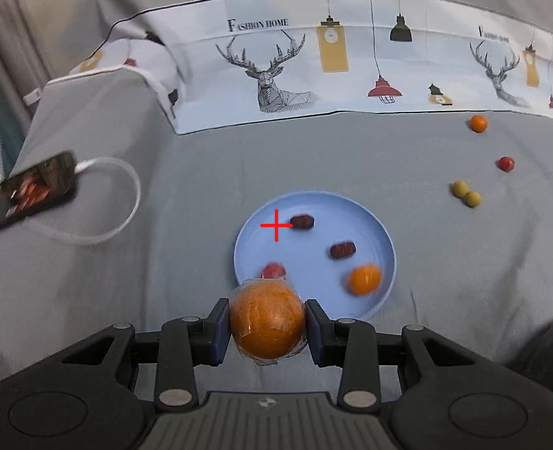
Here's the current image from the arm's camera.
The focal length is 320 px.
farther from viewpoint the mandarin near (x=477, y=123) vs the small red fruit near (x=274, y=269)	the mandarin
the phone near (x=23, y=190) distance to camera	10.3 inches
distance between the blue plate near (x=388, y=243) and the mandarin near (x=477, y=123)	15.5 inches
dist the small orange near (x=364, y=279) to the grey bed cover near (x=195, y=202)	10.8 inches
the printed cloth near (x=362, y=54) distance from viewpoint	23.9 inches
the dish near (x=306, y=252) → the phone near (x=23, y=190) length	13.9 inches
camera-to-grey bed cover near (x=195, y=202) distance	18.5 inches
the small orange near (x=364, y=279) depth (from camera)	13.8 inches
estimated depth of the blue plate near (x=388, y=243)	15.0 inches
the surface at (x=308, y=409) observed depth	2.2 inches
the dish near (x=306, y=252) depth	15.8 inches
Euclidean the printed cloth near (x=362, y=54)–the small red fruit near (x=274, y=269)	20.9 inches
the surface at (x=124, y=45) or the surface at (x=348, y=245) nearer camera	the surface at (x=348, y=245)
